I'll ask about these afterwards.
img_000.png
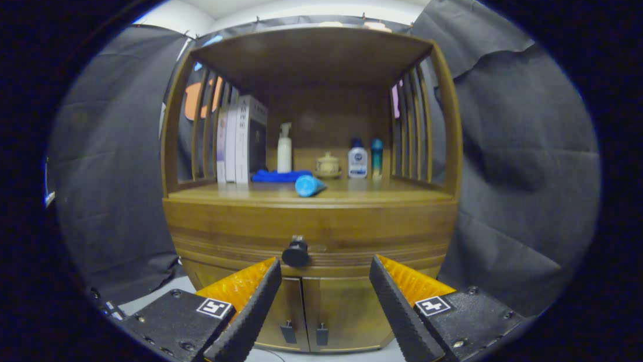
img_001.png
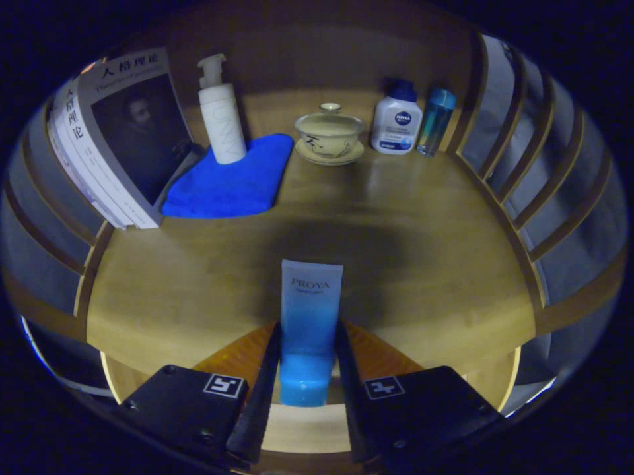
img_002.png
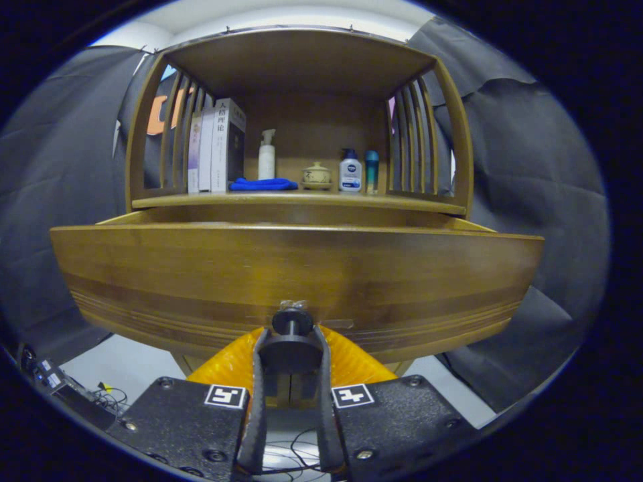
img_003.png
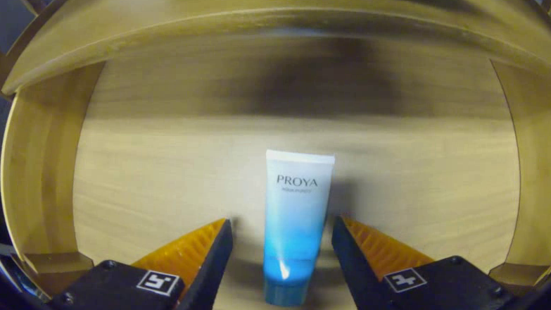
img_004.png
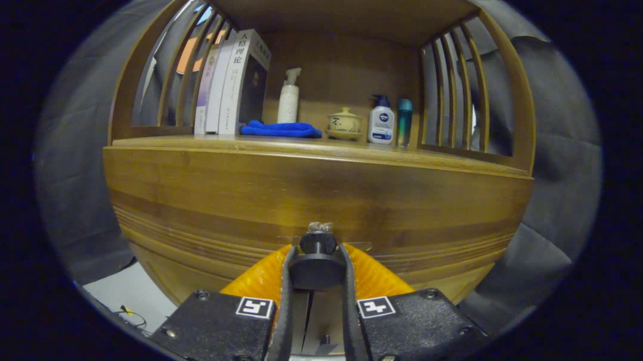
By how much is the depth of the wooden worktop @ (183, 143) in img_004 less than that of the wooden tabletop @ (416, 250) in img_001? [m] 0.043
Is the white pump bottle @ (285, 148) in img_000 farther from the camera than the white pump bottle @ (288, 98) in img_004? Yes
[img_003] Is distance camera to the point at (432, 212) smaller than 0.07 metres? No
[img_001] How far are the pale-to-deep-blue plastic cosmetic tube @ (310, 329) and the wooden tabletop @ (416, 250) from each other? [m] 0.114
